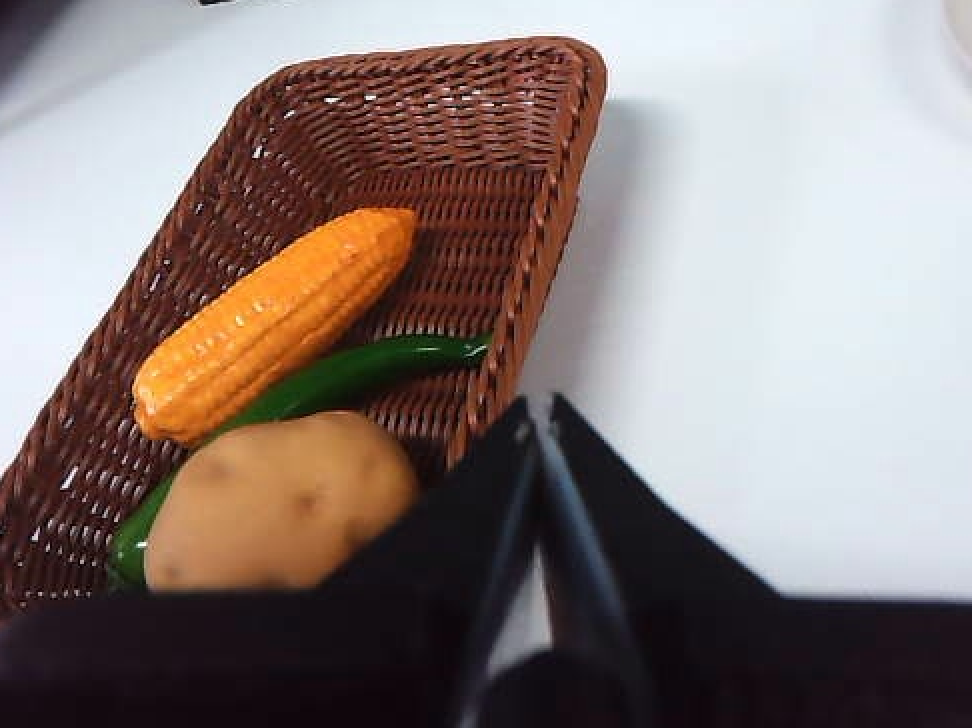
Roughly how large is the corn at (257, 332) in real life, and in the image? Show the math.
Actual size: about 13.6 cm
Edge pixels: (136, 418), (414, 222)
Size in the image = sqrt((414 - 136)^2 + (418 - 222)^2) = 340 px
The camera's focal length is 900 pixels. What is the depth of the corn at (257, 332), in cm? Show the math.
Distance = focal length * actual size / size in the image = 900 * 13.6 / 340 = 36.0 cm
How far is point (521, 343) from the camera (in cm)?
31.6
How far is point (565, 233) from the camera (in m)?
0.352
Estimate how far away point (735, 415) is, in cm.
33.9
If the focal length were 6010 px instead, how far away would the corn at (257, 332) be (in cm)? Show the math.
Distance = focal length * actual size / size in the image = 6010 * 13.6 / 340 = 240.4 cm
